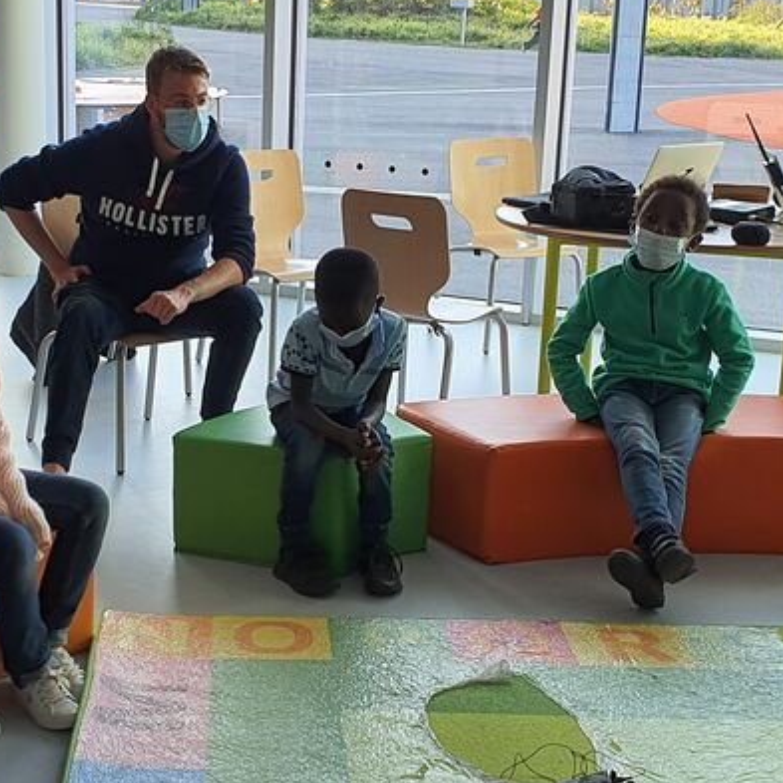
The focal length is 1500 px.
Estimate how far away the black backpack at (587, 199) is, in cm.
454.7
